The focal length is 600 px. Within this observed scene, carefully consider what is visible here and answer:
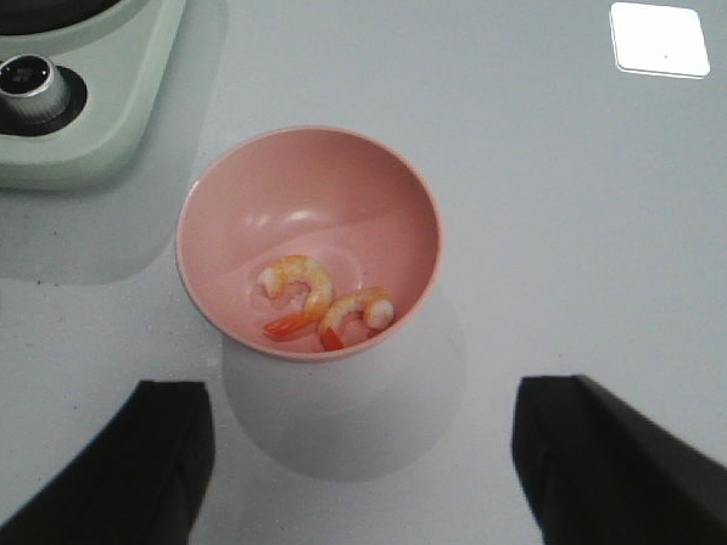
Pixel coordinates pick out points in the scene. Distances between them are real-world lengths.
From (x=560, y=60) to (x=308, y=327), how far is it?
27.6cm

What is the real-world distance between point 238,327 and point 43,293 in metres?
0.123

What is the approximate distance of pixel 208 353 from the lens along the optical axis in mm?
333

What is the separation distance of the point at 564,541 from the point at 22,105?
325 mm

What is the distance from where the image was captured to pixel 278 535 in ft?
0.973

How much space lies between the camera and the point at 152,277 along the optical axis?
35.0 centimetres

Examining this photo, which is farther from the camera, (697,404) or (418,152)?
(418,152)

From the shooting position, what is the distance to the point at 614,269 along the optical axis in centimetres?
36.8

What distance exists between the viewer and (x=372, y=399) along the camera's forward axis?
327 millimetres

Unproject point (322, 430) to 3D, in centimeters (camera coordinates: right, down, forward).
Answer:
(-2.2, 8.3, 31.9)

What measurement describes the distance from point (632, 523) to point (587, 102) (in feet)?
1.289

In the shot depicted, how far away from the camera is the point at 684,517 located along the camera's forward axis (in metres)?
0.075

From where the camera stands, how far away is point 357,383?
0.330 metres

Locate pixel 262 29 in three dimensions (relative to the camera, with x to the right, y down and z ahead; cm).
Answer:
(-7.4, -17.8, 43.7)

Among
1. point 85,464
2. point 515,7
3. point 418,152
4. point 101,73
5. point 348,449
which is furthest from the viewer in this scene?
point 515,7

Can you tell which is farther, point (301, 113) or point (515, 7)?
point (515, 7)

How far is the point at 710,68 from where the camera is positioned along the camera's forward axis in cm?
44.2

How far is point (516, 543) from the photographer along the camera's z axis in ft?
0.987

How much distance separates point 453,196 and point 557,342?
11.0cm

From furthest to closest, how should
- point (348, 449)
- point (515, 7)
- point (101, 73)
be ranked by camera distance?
1. point (515, 7)
2. point (101, 73)
3. point (348, 449)

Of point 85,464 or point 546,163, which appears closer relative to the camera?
point 85,464

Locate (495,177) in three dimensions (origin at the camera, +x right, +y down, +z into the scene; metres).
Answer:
(0.086, -0.062, 0.392)

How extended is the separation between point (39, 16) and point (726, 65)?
18.21 inches
